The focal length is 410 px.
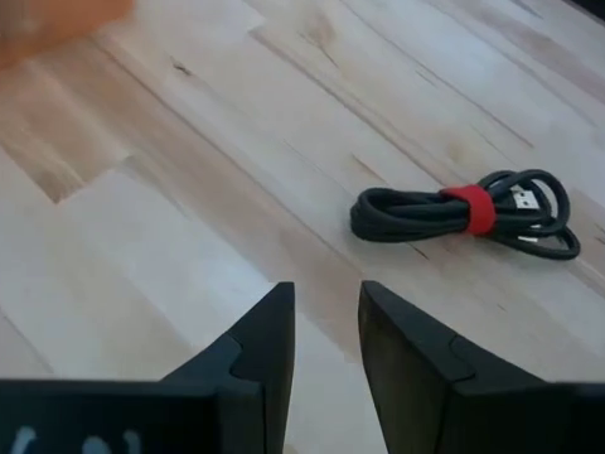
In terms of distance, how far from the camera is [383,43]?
0.28 metres

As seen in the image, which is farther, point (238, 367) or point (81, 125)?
point (81, 125)

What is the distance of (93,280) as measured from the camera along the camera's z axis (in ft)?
0.58

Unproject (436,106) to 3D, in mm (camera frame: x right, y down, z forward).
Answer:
(85, -77, 265)

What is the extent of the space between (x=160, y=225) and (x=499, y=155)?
204 millimetres

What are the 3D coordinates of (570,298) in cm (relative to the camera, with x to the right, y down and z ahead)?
(14.2, 3.8, 22.2)

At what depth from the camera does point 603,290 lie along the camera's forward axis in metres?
0.23

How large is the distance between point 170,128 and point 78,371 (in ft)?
0.42

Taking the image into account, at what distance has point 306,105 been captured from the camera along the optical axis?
9.65 inches

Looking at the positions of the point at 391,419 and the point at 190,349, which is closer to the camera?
the point at 391,419

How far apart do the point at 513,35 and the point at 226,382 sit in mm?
349

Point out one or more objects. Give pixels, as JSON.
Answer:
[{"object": "red tie", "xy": [482, 212]}]

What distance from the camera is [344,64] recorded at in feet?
0.87

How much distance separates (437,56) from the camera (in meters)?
0.29

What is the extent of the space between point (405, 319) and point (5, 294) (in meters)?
0.17

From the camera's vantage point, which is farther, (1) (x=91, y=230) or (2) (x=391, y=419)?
(1) (x=91, y=230)

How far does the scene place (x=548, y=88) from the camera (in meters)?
0.29

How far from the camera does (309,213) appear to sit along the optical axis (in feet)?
0.70
